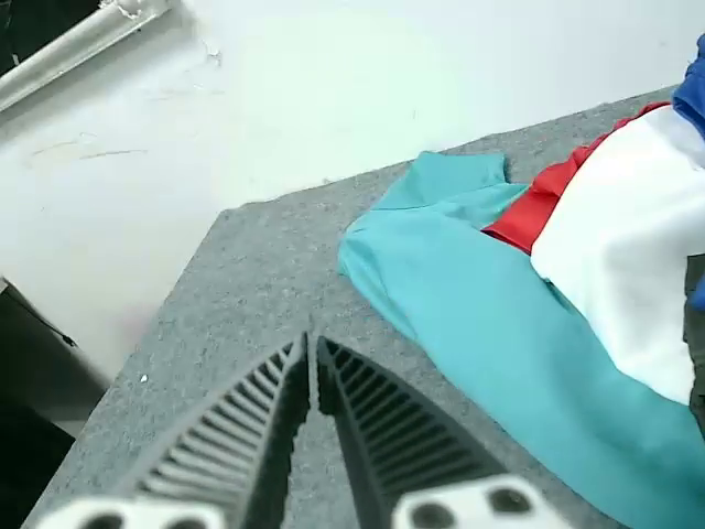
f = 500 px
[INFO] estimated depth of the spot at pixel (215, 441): 3.5 in.
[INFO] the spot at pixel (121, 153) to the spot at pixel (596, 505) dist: 26.5 in.
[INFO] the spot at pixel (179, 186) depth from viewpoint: 27.5 in.
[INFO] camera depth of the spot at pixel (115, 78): 23.9 in.
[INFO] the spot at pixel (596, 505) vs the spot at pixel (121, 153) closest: The spot at pixel (596, 505).
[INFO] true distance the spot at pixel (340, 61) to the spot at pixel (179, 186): 12.0 in.
